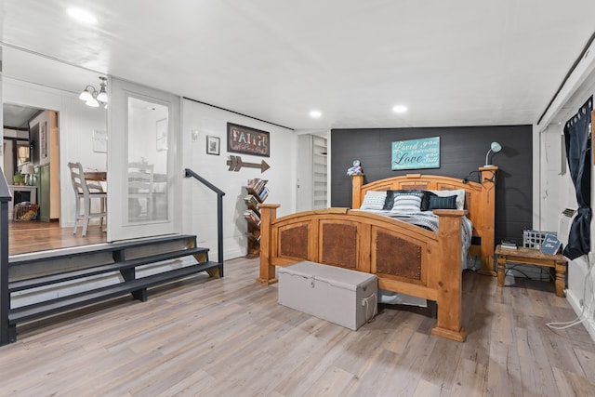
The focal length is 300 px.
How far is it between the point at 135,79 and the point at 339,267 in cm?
278

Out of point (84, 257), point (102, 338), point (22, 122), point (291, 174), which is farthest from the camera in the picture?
point (22, 122)

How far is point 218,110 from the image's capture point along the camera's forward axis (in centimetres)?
420

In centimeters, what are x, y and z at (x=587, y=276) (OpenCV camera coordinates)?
(227, 61, 237)

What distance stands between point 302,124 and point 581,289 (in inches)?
156

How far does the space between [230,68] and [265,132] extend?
228 centimetres

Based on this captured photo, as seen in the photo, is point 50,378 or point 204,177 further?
point 204,177

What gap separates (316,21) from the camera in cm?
193

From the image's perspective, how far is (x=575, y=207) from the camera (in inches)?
118

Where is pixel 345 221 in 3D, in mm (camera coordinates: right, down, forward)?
(440, 214, 2779)

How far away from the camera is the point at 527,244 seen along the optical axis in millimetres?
3828

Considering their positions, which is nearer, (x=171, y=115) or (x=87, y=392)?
(x=87, y=392)

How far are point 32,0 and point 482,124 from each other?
489 cm

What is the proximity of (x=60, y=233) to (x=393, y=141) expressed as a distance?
195 inches

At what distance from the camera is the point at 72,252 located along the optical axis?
2.73 metres

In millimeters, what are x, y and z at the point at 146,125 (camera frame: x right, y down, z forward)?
(-1721, -826, 3441)

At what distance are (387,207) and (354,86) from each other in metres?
1.89

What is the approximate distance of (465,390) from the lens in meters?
1.56

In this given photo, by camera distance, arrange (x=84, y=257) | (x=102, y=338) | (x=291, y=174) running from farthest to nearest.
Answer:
(x=291, y=174) → (x=84, y=257) → (x=102, y=338)

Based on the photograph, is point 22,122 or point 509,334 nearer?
point 509,334

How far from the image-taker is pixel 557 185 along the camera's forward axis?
3.72 meters

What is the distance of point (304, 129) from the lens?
217 inches

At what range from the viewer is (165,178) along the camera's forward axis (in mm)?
3629
